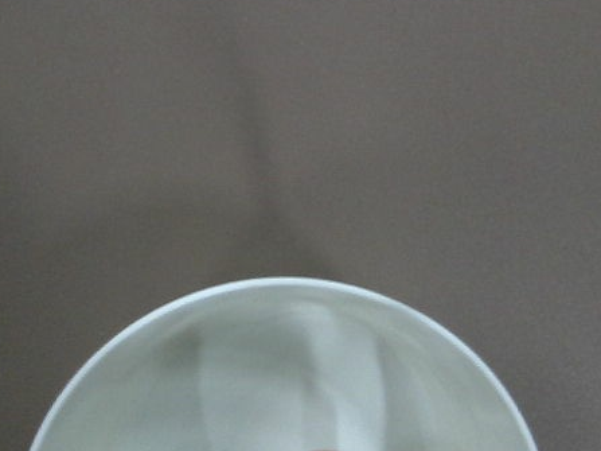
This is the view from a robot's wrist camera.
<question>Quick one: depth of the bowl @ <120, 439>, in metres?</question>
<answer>roughly 0.174 metres</answer>
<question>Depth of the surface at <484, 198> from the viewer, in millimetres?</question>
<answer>roughly 188 millimetres</answer>
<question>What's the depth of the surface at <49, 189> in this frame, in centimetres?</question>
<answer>roughly 17.8 centimetres</answer>
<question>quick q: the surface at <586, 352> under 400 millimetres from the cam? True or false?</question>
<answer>true</answer>
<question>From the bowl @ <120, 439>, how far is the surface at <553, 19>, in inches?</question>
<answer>roughly 6.9 inches</answer>
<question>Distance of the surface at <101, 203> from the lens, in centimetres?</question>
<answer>roughly 18.0 centimetres</answer>
